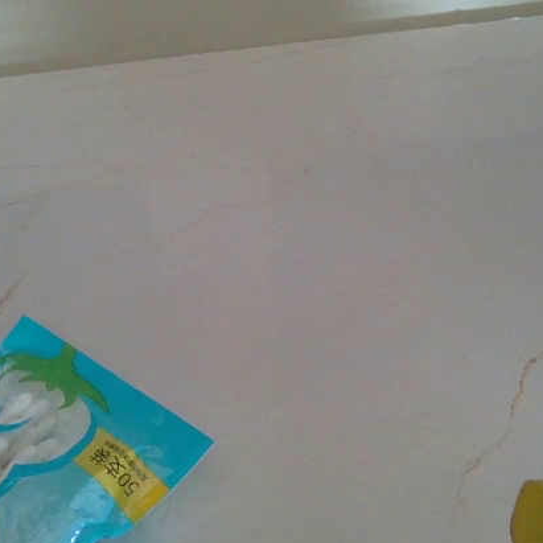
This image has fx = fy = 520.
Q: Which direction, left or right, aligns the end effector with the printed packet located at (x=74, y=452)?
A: Left
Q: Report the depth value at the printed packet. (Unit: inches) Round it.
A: 6 in
